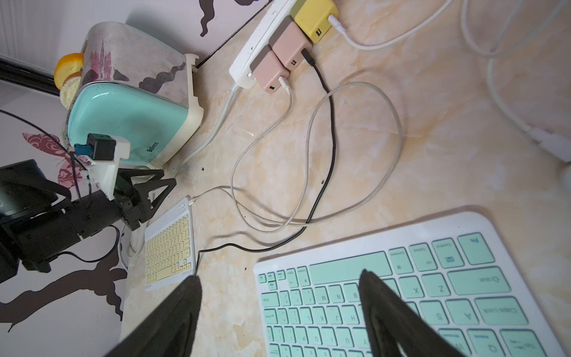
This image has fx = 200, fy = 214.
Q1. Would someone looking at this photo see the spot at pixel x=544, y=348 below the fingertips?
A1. yes

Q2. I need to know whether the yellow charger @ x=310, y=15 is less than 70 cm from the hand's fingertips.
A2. yes

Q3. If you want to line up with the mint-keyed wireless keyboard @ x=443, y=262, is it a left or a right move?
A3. right

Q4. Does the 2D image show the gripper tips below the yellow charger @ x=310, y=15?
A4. yes

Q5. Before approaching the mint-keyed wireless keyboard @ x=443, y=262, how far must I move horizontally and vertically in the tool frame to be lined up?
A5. right: 0.128 m and down: 0.041 m

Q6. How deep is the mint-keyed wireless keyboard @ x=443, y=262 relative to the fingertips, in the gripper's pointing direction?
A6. approx. 0.049 m

